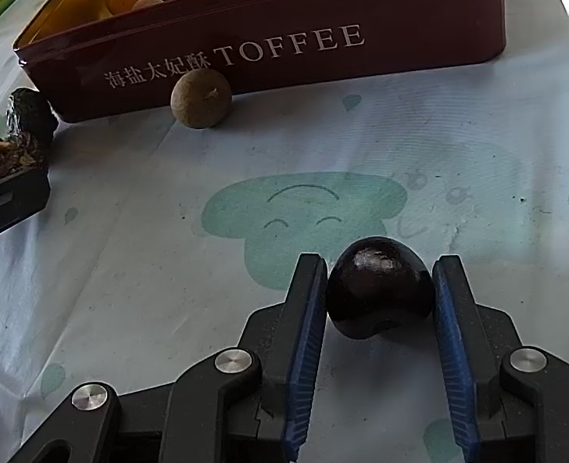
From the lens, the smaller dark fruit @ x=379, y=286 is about 11.3 cm away.
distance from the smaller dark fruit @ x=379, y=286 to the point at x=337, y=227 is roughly 4.0 cm
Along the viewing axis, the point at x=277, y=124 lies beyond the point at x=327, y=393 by 5.9 cm.
